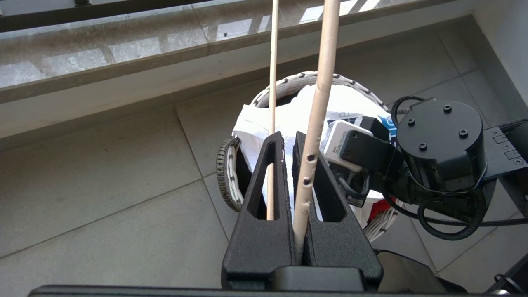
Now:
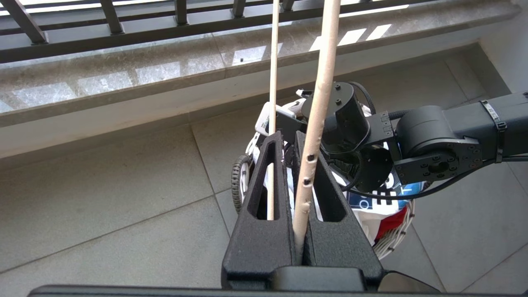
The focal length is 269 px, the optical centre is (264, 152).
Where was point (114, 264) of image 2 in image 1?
[100, 253]
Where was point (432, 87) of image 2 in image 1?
[424, 62]
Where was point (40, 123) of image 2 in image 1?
[4, 108]
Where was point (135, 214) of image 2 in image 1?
[120, 201]
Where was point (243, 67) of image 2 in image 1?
[227, 42]
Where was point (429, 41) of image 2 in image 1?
[423, 12]
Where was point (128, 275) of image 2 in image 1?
[116, 263]
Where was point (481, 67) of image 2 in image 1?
[474, 41]
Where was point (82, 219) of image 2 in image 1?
[63, 208]
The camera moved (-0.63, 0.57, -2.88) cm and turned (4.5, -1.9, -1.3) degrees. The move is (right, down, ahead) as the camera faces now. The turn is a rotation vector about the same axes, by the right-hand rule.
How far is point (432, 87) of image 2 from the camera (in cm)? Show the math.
In image 1: (424, 62)
Lens distortion: small
Without the rotation = (424, 62) rotated by (-4.5, 1.9, 1.3) degrees = (434, 87)
Disparity in x = 434 - 432 = 2 px, too small to triangulate
Estimated depth: about 119.5 cm
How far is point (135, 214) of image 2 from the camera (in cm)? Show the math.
In image 1: (120, 201)
Lens distortion: small
Without the rotation = (120, 201) rotated by (-4.5, 1.9, 1.3) degrees = (128, 219)
Disparity in x = 128 - 135 = -7 px, too small to triangulate
Estimated depth: about 74.3 cm
